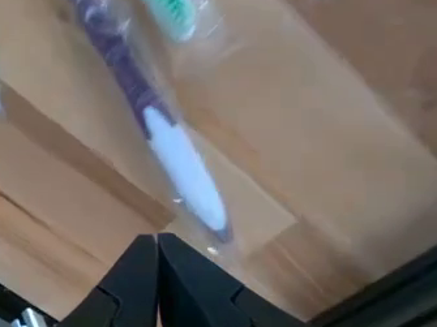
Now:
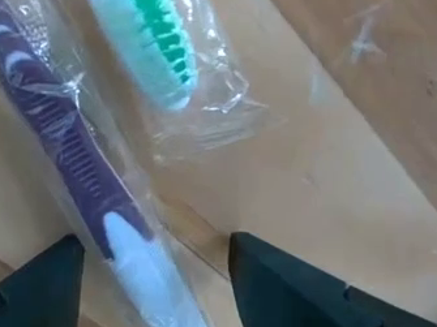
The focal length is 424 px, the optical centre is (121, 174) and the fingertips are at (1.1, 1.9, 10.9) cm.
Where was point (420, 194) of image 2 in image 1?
[377, 99]
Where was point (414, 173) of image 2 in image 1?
[368, 81]
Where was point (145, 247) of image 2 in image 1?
[171, 130]
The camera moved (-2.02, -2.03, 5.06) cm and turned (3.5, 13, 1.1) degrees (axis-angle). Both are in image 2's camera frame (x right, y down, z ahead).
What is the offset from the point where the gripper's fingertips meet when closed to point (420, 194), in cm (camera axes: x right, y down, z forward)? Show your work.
In image 1: (377, 99)
Lens distortion: small
With the camera's turn undone = (377, 99) rotated by (-3.5, -13, -1.1) degrees = (257, 128)
Disparity in x = 257 - 420 = -163 px
Pixels from centre = 257 - 121 = 136 px
Depth = (focal length * move right - pixels from centre * move ahead) / disparity = (424 * (-2.02) - 136 * 5.06) / (-163) = (-856.48 - 688.16) / (-163) = -1544.64 / (-163) = 9.5 cm
Right of the camera = (x - centre x) * depth / focal length = (420 - 121) * 9.5 / 424 = 6.7 cm
Down from the camera = (y - centre y) * depth / focal length = (194 - 174) * 9.5 / 424 = 0.4 cm
Offset = (right, down, depth) - fingertips = (6.7, 0.4, 9.5) - (1.1, 1.9, 10.9) = (5.6, -1.5, -1.4) cm
Between the fingers? no
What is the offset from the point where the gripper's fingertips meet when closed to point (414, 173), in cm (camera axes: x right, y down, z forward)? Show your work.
In image 1: (368, 81)
Lens distortion: small
With the camera's turn undone = (368, 81) rotated by (-3.5, -13, -1.1) degrees = (249, 112)
Disparity in x = 249 - 414 = -165 px
Pixels from centre = 249 - 121 = 128 px
Depth = (focal length * move right - pixels from centre * move ahead) / disparity = (424 * (-2.02) - 128 * 5.06) / (-165) = (-856.48 - 647.68) / (-165) = -1504.16 / (-165) = 9.1 cm
Right of the camera = (x - centre x) * depth / focal length = (414 - 121) * 9.1 / 424 = 6.3 cm
Down from the camera = (y - centre y) * depth / focal length = (173 - 174) * 9.1 / 424 = 0.0 cm
Offset = (right, down, depth) - fingertips = (6.3, 0.0, 9.1) - (1.1, 1.9, 10.9) = (5.2, -1.9, -1.8) cm
Between the fingers? no
